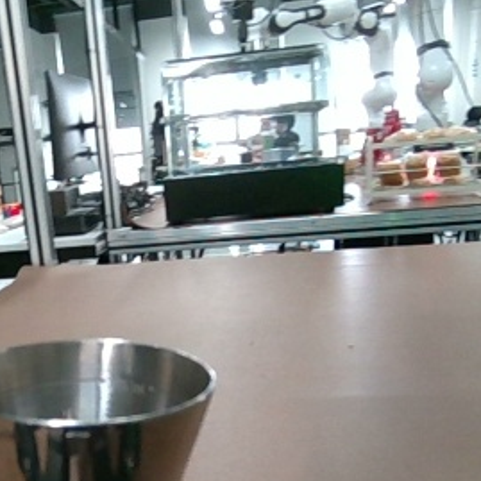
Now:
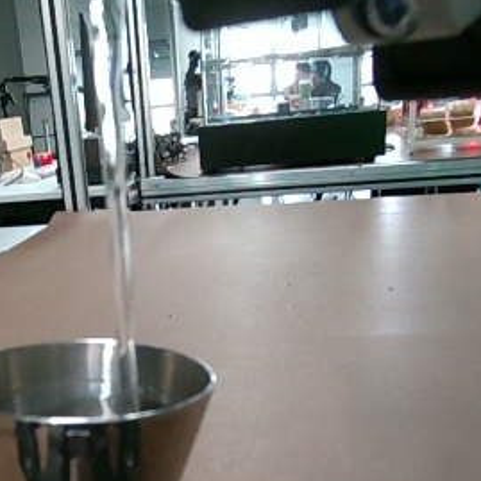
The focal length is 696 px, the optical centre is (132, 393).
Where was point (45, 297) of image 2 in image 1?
hidden
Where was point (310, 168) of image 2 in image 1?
[273, 219]
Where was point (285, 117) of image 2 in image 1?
[247, 169]
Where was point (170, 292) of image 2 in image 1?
hidden
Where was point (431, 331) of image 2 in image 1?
[391, 392]
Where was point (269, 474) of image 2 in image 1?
out of view
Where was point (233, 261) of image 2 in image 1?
[197, 318]
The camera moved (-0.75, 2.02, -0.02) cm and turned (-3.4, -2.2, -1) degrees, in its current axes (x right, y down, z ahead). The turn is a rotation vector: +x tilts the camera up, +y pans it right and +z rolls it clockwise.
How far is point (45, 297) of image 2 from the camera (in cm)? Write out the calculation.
Same point in image 1: hidden, so can't triangulate
Estimated depth ≈ 78.7 cm
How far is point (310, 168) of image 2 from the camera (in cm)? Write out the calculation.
Same point in image 1: (273, 219)
Lens distortion: small
With the camera's turn undone = (273, 219) rotated by (3.4, 2.2, 1) degrees = (307, 175)
Parallax in y = 175 − 168 = 7 px, too small to triangulate
Estimated depth ≈ 182.4 cm
